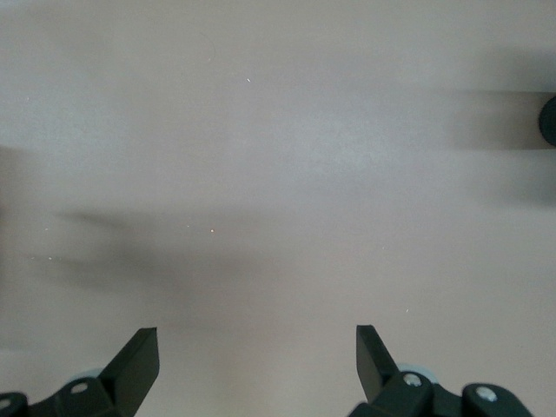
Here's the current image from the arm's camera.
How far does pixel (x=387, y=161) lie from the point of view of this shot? approximately 59.5 centimeters
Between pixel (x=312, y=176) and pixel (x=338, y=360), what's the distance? approximately 35.3 centimeters
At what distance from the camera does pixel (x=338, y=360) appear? approximately 64.1 centimeters
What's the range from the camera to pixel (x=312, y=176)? approximately 60.2 centimeters
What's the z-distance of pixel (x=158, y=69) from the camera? approximately 58.6 centimeters
